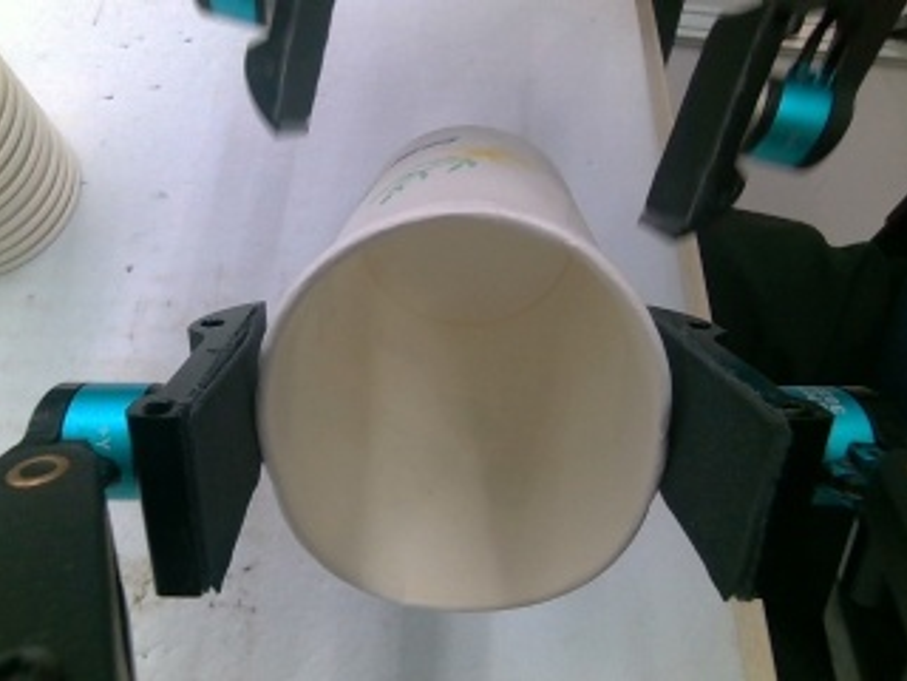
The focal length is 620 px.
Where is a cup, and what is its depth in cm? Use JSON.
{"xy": [463, 404], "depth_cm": 13.4}
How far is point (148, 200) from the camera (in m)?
0.234
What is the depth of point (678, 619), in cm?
17.7
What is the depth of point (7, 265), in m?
0.220
